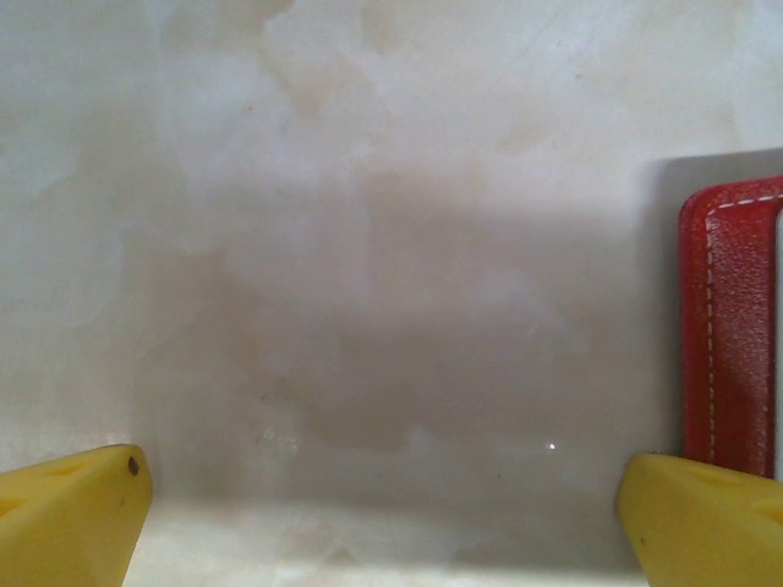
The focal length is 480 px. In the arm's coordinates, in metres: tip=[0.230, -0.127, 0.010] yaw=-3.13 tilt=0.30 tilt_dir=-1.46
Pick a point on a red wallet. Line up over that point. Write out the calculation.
Red wallet: at (727, 220)
Going straight down, the gripper lands at: (387, 472)
Offset right in the image ≈ 0.053 m
Offset up in the image ≈ 0.048 m
Image right, in the arm's axes = (cos(yaw), sin(yaw)) = (cos(-3.13), sin(-3.13)) = (-1.000, -0.012)
Image up, in the arm's axes = (-sin(yaw), cos(yaw)) = (0.012, -1.000)
Move = offset right × image right + offset up × image up = 0.053 × (-1.000, -0.012) + 0.048 × (0.012, -1.000) = (-0.052, -0.049) m
Goal = tip + move = (0.230, -0.127) + (-0.052, -0.049) = (0.178, -0.176) m
Length of the move = √((-0.052)² + (-0.049)²) = 0.071 m
Lined up to begin with (within 0.02 m)? 0.071 ≥ 0.02, so no
